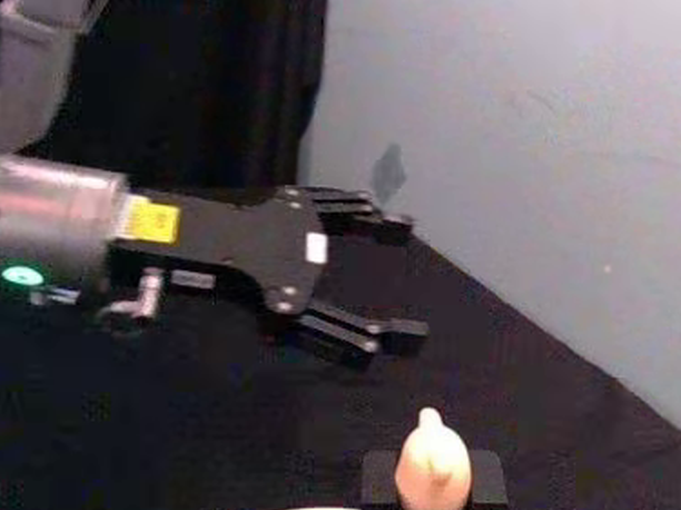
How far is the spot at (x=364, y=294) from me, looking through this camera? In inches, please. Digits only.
24.7
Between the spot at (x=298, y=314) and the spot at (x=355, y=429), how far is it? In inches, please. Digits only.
5.9
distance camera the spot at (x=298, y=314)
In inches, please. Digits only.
12.7
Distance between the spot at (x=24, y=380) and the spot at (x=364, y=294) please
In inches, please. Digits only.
11.0
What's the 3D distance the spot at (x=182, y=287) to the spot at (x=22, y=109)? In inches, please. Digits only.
4.1
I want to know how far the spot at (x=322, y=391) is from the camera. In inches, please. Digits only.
18.9
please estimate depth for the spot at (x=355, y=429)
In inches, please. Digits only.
17.5
